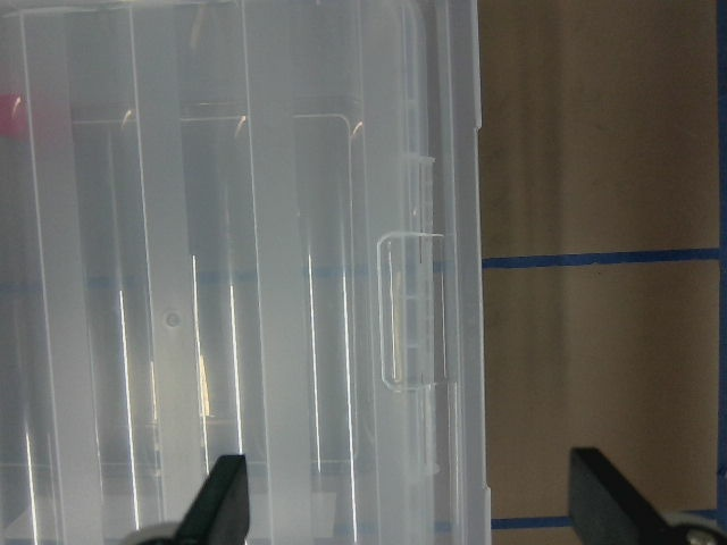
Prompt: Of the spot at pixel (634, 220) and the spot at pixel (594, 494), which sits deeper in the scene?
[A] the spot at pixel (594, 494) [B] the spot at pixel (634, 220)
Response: [B] the spot at pixel (634, 220)

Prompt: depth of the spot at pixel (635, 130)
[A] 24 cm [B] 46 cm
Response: [B] 46 cm

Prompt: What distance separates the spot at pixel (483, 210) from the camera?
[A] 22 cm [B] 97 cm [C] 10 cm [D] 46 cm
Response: [D] 46 cm

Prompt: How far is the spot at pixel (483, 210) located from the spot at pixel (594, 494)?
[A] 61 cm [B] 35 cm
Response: [B] 35 cm

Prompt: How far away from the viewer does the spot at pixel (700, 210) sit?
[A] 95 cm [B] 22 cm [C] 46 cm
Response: [C] 46 cm

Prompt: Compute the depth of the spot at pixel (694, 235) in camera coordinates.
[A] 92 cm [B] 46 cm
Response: [B] 46 cm

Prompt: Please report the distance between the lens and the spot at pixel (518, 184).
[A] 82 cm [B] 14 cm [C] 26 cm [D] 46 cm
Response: [D] 46 cm

